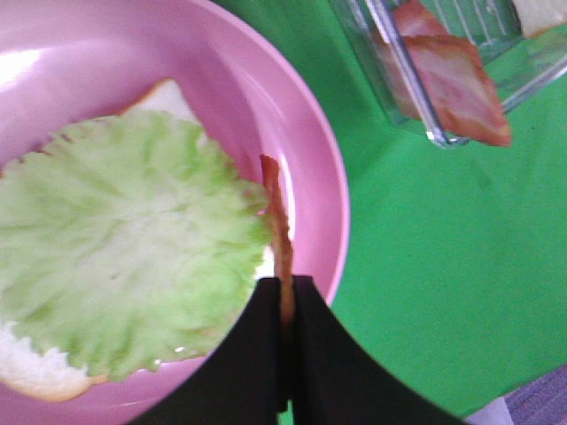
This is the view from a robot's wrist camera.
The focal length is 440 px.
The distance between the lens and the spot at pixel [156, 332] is 19.8 cm.
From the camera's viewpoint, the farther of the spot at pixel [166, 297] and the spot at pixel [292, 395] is the spot at pixel [166, 297].
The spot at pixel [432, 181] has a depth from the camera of 25.9 cm.
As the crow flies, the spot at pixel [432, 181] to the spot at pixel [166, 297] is 16.3 cm.
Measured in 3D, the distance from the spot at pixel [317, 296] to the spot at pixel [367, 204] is 15.2 cm.
